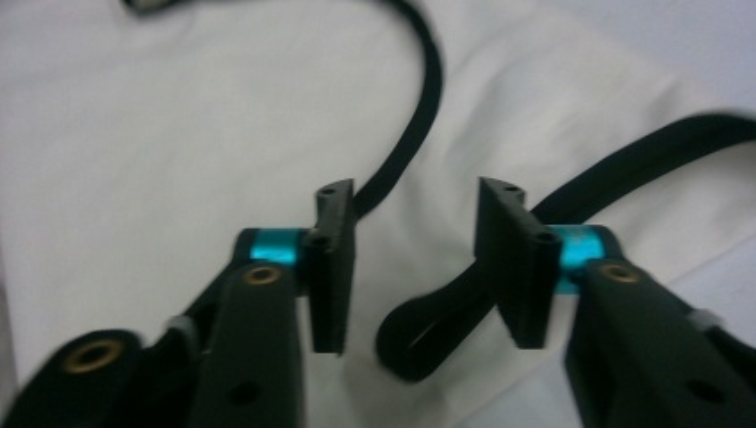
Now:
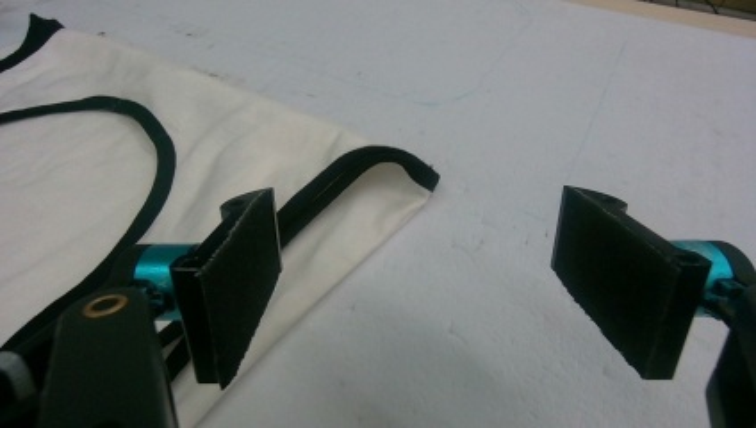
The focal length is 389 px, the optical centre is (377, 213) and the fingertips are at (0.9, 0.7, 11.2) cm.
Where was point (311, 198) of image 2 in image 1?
[636, 165]
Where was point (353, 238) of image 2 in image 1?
[684, 237]
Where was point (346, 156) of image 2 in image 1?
[695, 120]
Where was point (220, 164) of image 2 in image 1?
[501, 87]
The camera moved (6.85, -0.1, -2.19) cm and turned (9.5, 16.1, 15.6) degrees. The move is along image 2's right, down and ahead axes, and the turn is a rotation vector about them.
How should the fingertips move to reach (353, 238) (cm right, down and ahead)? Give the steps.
Same point in image 1: (684, 237)
Lens distortion: small
With the camera's turn undone = (684, 237) rotated by (-9.5, -16.1, -15.6) degrees = (542, 235)
Disparity in x = 542 − 353 = 189 px
Pixels from centre = 542 − 377 = 165 px
Depth = (focal length × move right − pixels from centre × move ahead) ÷ disparity = (389 × 6.85 − 165 × (-2.19)) ÷ 189 = (2664.65 − (-361.35)) ÷ 189 = 3026 ÷ 189 = 16.0 cm
Right of the camera = (x − centre x) × depth ÷ focal length = (353 − 377) × 16.0 ÷ 389 = -1.0 cm
Down from the camera = (y − centre y) × depth ÷ focal length = (238 − 213) × 16.0 ÷ 389 = 1.0 cm
Offset = (right, down, depth) − fingertips = (-1.0, 1.0, 16.0) − (0.9, 0.7, 11.2) = (-1.9, 0.3, 4.8) cm
Would closing now pinch that exact spot? no
